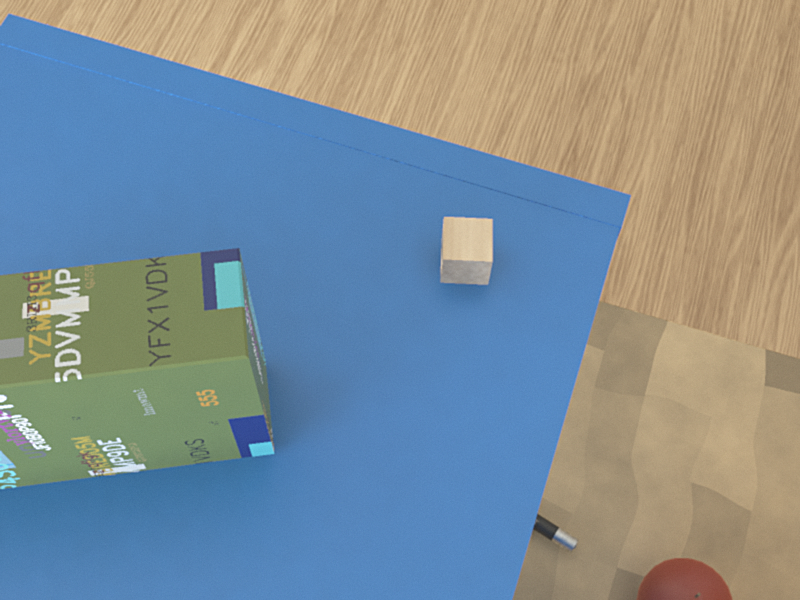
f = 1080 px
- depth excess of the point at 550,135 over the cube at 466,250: 153.5 centimeters
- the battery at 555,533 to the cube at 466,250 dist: 62.1 centimeters
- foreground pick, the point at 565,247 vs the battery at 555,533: The point at 565,247
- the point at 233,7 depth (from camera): 206.8 centimeters
